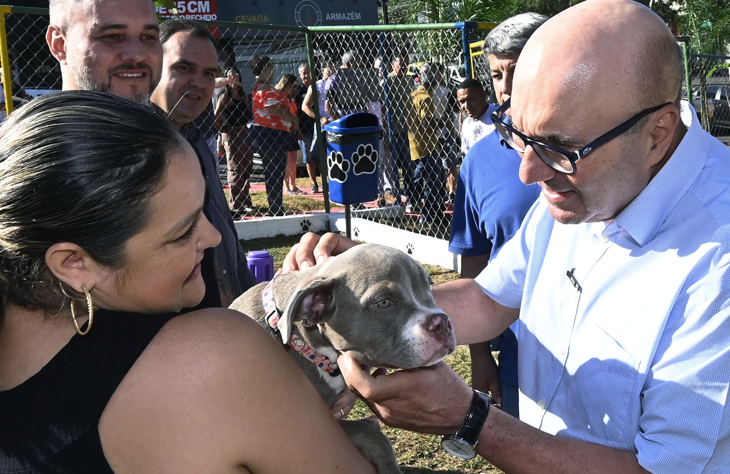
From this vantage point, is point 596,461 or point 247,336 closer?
point 247,336

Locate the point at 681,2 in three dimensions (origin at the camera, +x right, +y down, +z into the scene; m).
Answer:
(15.11, -11.20, 33.07)

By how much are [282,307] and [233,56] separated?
39.1 ft

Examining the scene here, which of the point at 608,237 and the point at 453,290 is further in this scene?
the point at 453,290

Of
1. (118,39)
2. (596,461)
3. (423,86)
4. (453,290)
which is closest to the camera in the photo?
(596,461)

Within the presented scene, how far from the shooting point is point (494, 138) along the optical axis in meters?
3.83

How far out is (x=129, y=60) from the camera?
142 inches

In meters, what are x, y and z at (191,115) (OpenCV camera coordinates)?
(-1.18, -0.83, 4.78)

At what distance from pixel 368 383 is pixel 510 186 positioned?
173cm

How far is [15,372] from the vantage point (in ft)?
5.58

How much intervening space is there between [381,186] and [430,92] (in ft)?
8.59

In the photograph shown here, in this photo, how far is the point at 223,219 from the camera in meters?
3.72

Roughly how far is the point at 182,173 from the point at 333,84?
11.7m

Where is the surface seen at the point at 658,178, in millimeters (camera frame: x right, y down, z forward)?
(937, -186, 2221)

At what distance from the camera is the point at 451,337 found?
2.71 m

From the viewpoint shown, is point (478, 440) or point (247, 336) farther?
point (478, 440)

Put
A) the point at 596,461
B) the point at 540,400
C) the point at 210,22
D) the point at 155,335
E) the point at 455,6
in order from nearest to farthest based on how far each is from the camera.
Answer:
the point at 155,335
the point at 596,461
the point at 540,400
the point at 210,22
the point at 455,6

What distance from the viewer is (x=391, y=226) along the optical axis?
1099cm

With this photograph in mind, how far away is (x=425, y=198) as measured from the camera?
11.0 meters

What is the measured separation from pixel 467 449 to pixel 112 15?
2.75 m

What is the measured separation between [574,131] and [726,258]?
610 millimetres

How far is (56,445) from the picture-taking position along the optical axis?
5.28 ft

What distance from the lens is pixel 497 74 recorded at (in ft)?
14.9
